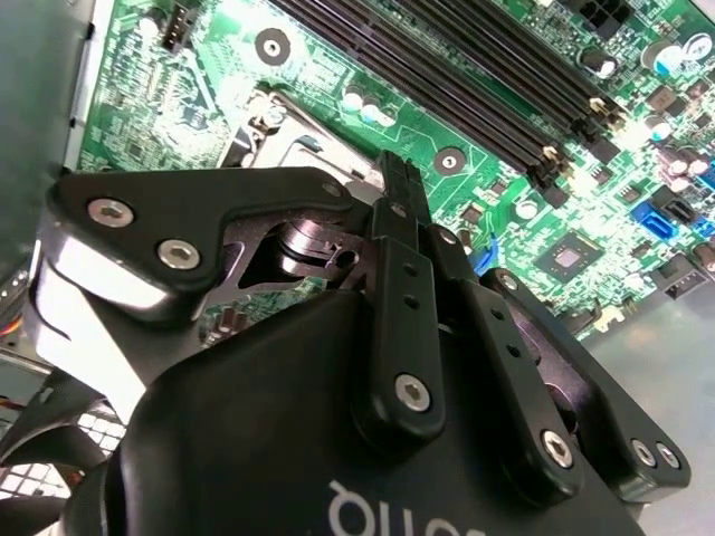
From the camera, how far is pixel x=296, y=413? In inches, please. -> 2.6
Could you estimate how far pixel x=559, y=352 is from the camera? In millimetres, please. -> 113
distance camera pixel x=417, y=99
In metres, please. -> 0.150
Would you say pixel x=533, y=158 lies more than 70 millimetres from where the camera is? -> Yes
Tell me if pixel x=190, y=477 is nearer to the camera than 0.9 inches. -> No
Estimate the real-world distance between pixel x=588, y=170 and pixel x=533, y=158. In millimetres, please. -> 22
